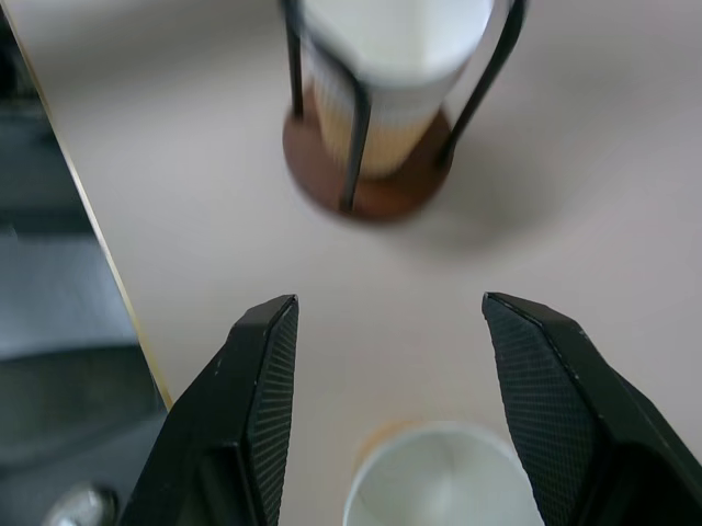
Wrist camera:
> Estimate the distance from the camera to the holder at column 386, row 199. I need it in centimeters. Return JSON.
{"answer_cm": 26.2}
